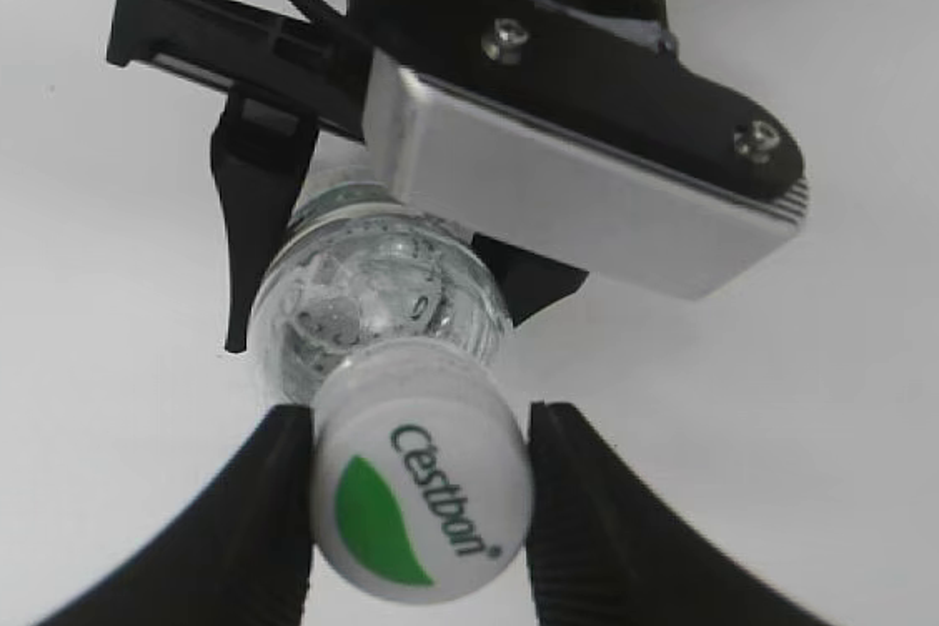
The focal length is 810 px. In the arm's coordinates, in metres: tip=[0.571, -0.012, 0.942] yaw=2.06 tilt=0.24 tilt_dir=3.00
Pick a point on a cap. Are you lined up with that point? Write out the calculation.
Cap: pixel (420, 490)
Going straight down, the gripper lands at: (424, 464)
Offset right in the image ≈ -0.003 m
Offset up in the image ≈ 0.004 m
Image right, in the arm's axes = (cos(yaw), sin(yaw)) = (cos(2.06), sin(2.06)) = (-0.470, 0.883)
Image up, in the arm's axes = (-sin(yaw), cos(yaw)) = (-0.883, -0.470)
Move = offset right * image right + offset up * image up = -0.003 * (-0.470, 0.883) + 0.004 * (-0.883, -0.470) = (-0.002, -0.005) m
Goal = tip + move = (0.571, -0.012) + (-0.002, -0.005) = (0.569, -0.017) m
Distance to move = sqrt((-0.002)^2 + (-0.005)^2) = 0.005 m
Lined up (within 0.02 m)? 0.005 < 0.02, so yes
